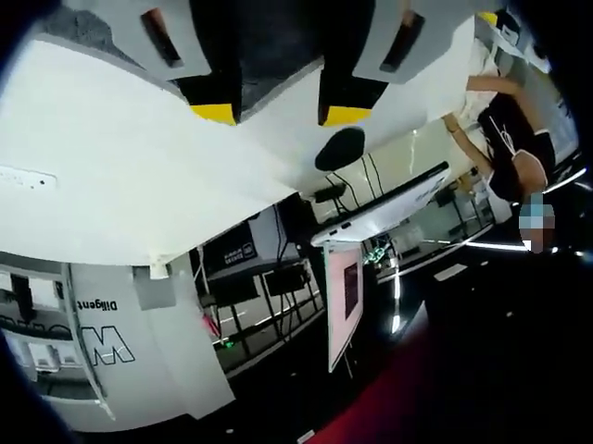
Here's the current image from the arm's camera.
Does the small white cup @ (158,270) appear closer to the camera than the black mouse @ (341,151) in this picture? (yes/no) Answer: No.
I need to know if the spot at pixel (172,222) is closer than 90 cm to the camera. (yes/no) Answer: Yes.
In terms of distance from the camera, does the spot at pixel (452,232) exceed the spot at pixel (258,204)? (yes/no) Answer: Yes.
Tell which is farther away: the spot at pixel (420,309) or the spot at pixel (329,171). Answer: spot at pixel (420,309)
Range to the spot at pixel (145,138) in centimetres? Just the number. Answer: 16.3
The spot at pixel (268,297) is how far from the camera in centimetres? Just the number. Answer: 413.1
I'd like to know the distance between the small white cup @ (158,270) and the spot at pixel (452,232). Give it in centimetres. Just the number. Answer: 667.2
